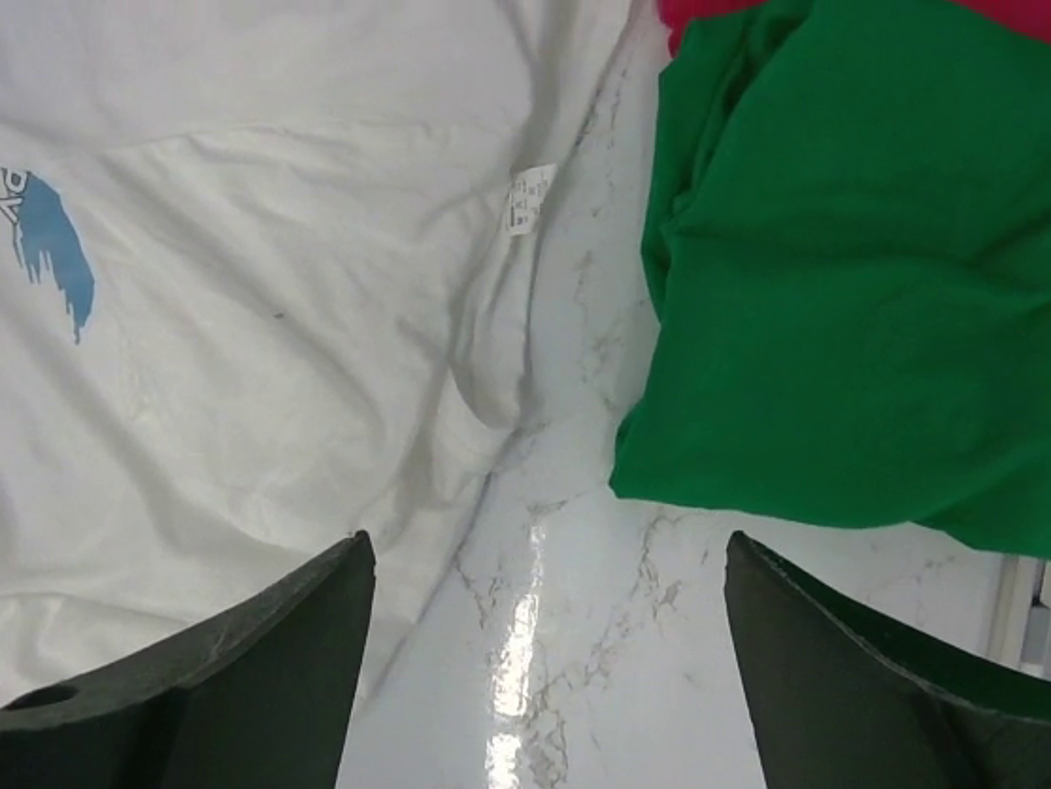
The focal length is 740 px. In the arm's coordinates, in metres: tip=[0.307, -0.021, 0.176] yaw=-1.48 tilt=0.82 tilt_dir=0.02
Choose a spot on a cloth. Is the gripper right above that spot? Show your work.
Cloth: pixel (906, 291)
Going straight down, the gripper lands at: (520, 483)
Gap right in the picture ≈ 0.136 m
Gap up in the picture ≈ 0.072 m
Picture right, in the arm's axes = (cos(yaw), sin(yaw)) = (cos(-1.48), sin(-1.48)) = (0.091, -0.996)
Picture up, in the arm's axes = (-sin(yaw), cos(yaw)) = (0.996, 0.091)
Move = gap right · picture right + gap up · picture up = 0.136 · (0.091, -0.996) + 0.072 · (0.996, 0.091) = (0.084, -0.129) m
Target = tip + move = (0.307, -0.021) + (0.084, -0.129) = (0.391, -0.150) m
Distance to move = √(0.084² + (-0.129)²) = 0.154 m
Lined up (within 0.02 m)? 0.154 ≥ 0.02, so no
